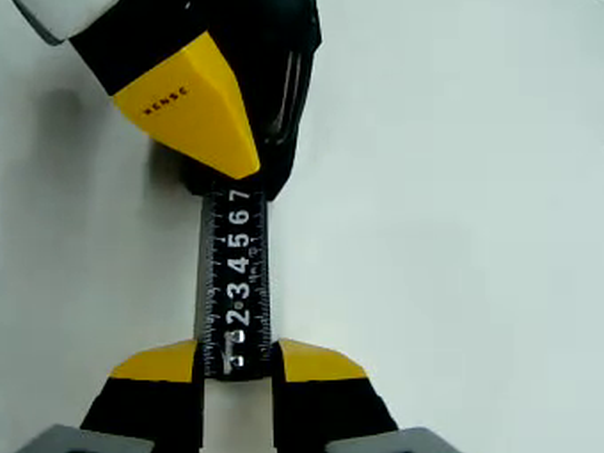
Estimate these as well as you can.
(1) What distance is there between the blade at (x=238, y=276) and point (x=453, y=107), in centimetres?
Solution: 17.2 cm
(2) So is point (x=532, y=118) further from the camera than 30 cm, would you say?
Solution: no
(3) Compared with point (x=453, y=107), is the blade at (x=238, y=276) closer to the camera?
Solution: yes
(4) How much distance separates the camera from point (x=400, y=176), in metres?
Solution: 0.183 m
